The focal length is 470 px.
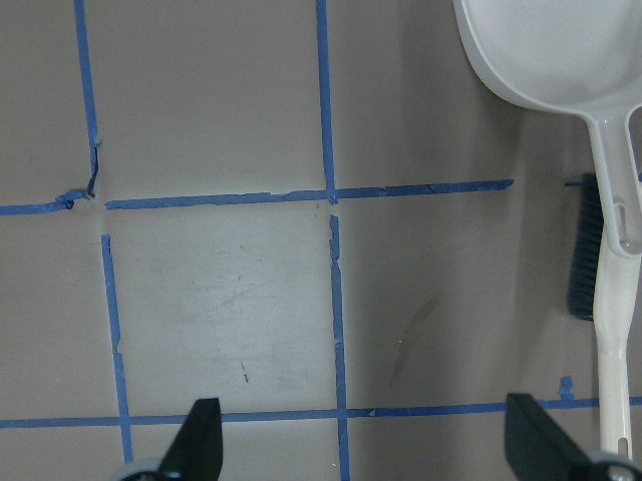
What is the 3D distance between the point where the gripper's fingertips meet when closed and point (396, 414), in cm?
37.7

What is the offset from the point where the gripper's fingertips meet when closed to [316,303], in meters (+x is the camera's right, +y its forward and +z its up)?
(-0.020, 0.333, -0.007)

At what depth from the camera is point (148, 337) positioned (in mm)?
502

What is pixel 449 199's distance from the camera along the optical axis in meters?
0.48

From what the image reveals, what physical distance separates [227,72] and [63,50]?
0.17 m

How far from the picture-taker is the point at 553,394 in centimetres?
50.1

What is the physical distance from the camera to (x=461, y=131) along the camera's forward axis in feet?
1.54

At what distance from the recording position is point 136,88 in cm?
46.7

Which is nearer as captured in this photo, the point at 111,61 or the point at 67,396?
the point at 111,61

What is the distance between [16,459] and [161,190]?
1.155ft

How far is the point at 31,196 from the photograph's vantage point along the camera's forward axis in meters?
0.48

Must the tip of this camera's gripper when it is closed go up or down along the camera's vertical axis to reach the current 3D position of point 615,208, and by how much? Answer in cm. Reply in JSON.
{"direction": "up", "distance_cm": 8.6}

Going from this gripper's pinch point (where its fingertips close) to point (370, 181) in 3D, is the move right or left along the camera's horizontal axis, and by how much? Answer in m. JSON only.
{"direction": "right", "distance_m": 0.036}

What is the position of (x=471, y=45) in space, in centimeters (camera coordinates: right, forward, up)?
(14.0, 44.0, 18.7)

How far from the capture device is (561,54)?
1.496 feet

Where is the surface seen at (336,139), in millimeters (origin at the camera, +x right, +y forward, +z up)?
(13, 471, 104)

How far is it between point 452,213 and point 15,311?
47.7cm

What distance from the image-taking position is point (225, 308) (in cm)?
49.6

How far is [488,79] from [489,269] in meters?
0.19

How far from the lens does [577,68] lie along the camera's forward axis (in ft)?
1.50

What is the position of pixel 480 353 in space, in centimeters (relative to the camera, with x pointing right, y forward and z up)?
(16.8, 49.7, -11.9)

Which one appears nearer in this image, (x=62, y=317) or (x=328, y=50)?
(x=328, y=50)

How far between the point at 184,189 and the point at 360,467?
1.176 feet

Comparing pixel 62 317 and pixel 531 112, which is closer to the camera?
pixel 531 112

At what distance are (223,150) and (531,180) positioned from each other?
31.5 centimetres
